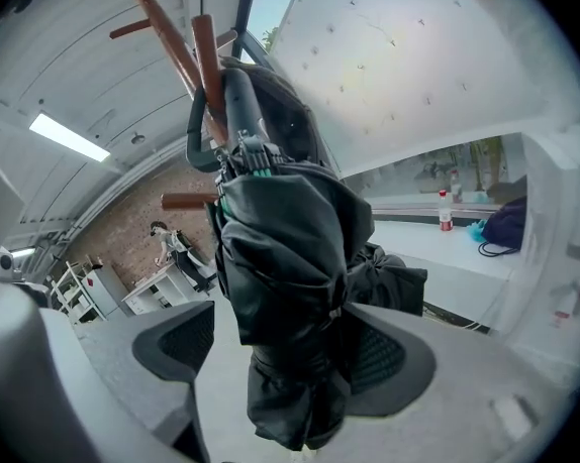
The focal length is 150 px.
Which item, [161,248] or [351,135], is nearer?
[351,135]

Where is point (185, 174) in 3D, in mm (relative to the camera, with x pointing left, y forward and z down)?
(1936, 2365, -1084)

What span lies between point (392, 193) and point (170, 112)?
9.778 feet

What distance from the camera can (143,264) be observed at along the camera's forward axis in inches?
83.67

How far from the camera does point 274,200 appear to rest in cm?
7.8

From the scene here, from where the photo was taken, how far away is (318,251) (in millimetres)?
83

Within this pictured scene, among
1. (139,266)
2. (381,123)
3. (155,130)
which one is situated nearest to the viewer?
(381,123)

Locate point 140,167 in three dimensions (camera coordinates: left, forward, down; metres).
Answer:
(2.510, 1.782, -1.093)

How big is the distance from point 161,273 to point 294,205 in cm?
297.6

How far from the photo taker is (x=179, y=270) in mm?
2098

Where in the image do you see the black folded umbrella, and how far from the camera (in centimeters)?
(289, 278), 7.7 centimeters

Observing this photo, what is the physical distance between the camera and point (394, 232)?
0.825 meters

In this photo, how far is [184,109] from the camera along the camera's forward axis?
5.458ft

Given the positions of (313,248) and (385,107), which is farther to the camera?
(385,107)

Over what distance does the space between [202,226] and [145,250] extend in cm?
125.0

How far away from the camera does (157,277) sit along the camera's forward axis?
6.519ft

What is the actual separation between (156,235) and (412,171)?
3.544 metres

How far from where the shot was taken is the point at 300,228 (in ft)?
0.265

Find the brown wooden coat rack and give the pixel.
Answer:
(173, 46)
